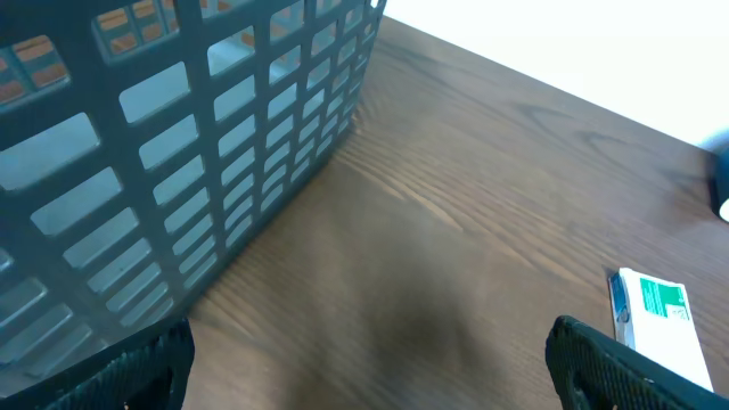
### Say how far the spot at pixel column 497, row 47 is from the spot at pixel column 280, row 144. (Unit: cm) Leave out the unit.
45.9

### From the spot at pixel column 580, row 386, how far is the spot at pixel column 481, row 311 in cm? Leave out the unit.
22.5

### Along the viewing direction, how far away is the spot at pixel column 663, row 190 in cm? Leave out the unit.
43.4

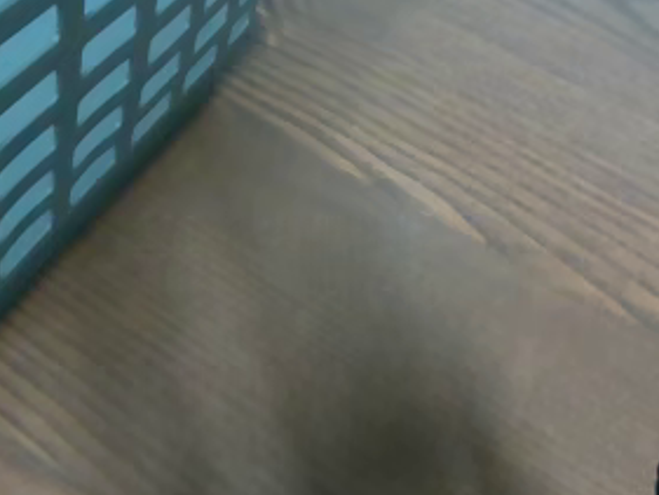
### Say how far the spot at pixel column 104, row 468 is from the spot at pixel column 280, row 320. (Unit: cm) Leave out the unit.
8.8

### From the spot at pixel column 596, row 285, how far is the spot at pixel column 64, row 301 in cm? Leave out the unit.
23.4

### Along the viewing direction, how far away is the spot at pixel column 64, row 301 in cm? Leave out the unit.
29.8

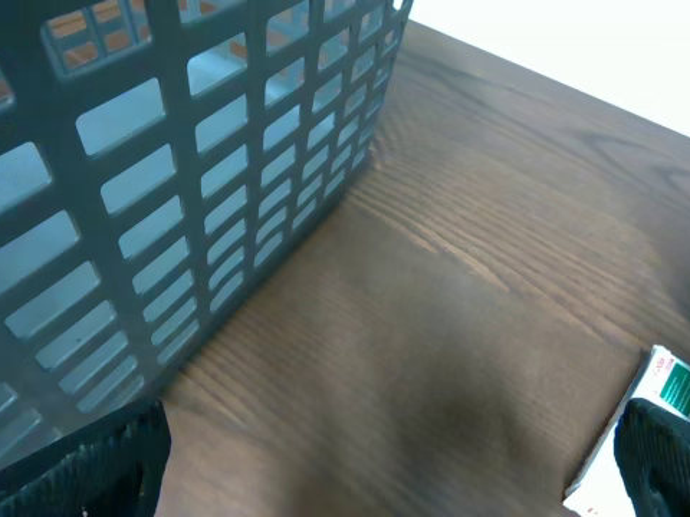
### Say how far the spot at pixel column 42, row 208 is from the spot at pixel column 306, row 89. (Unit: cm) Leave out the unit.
12.0

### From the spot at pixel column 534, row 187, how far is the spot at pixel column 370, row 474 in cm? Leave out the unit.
29.0

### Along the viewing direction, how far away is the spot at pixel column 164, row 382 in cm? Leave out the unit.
26.1

